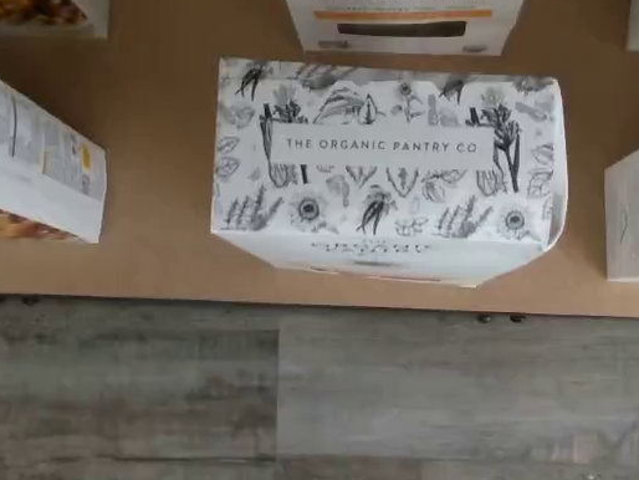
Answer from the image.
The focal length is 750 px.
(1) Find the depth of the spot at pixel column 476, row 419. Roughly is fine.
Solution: About 50cm
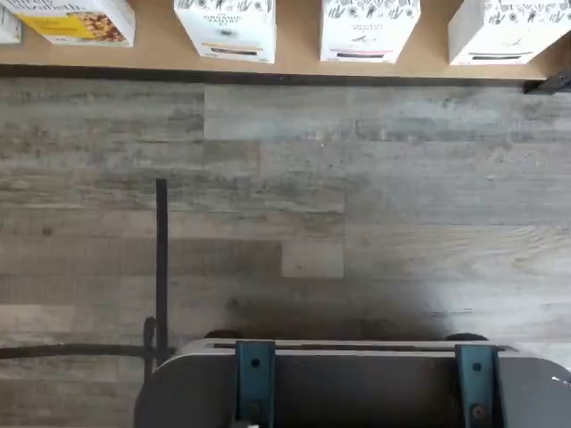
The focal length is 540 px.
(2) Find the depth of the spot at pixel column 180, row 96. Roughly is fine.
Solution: About 94cm
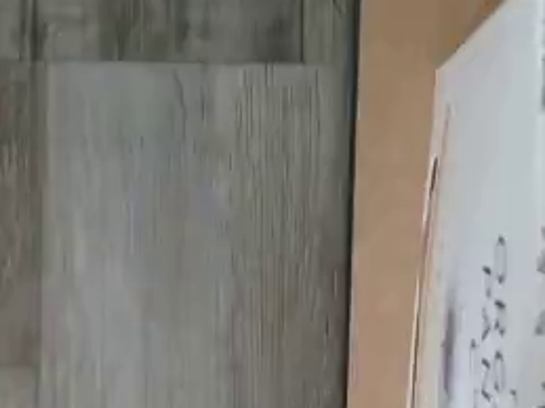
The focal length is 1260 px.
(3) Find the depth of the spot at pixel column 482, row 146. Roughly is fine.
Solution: About 20cm
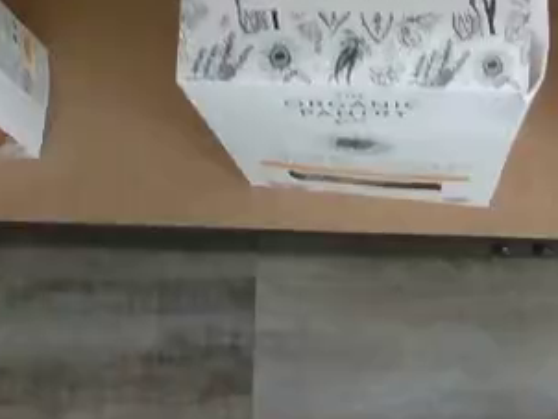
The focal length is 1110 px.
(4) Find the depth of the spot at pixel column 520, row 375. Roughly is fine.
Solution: About 59cm
